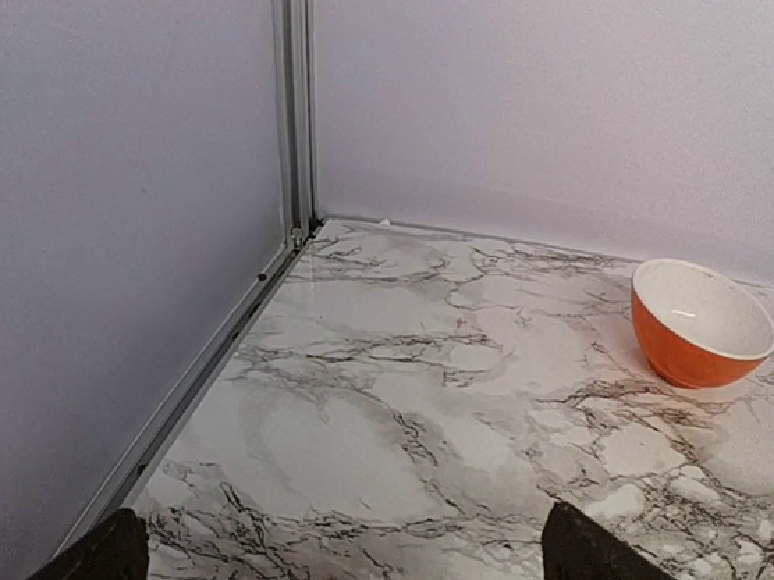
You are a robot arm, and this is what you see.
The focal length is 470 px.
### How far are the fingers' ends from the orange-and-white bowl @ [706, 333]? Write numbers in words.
Thirty-three centimetres

